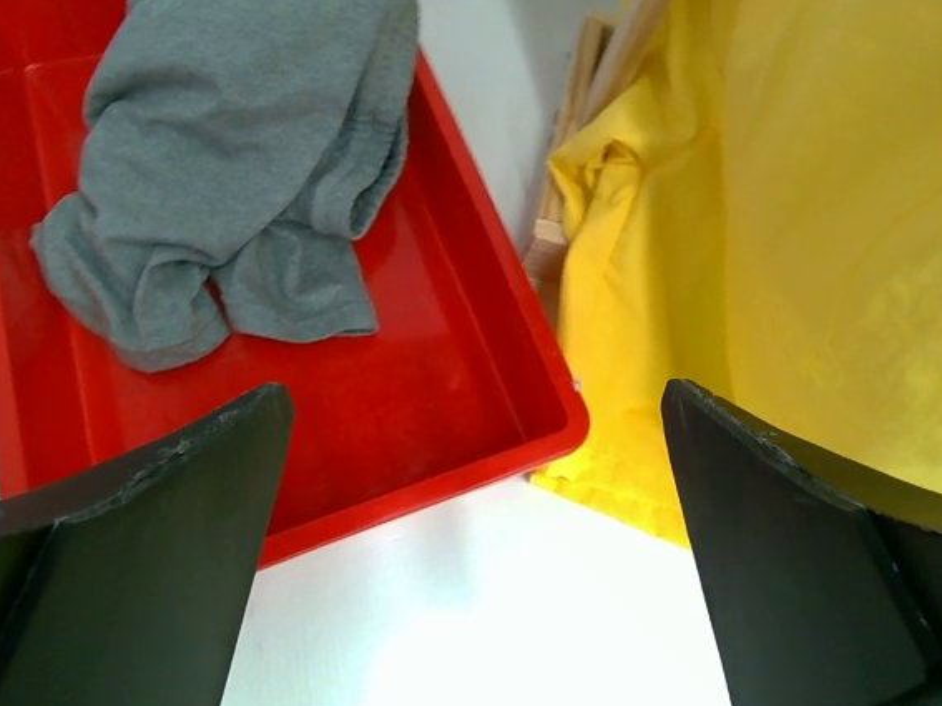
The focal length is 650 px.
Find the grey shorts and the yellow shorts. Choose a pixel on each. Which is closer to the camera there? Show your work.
Grey shorts: at (243, 133), depth ≈ 40.7 cm
Yellow shorts: at (809, 216), depth ≈ 26.4 cm
Compare the depths: 26.4 < 40.7
Closer: yellow shorts
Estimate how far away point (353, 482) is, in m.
0.398
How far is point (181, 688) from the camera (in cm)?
9.7
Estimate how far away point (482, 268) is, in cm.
42.7
